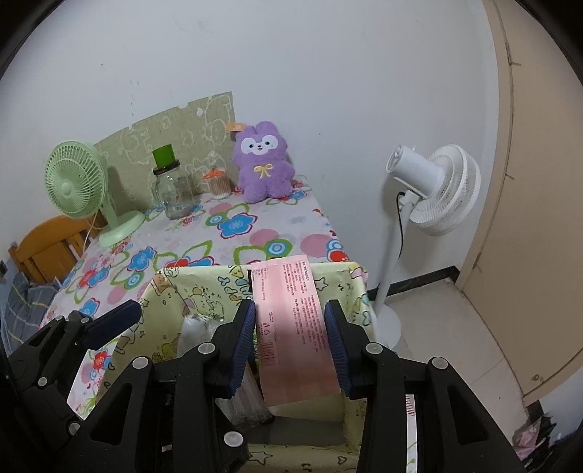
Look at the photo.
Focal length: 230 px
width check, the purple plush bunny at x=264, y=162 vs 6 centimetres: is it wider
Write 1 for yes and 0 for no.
1

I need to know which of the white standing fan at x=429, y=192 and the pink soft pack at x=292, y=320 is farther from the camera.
the white standing fan

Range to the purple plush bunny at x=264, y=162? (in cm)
49.0 centimetres

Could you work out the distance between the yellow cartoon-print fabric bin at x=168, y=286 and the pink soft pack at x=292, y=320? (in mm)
149 millimetres

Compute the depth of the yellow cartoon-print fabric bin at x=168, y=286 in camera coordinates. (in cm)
20.1 centimetres

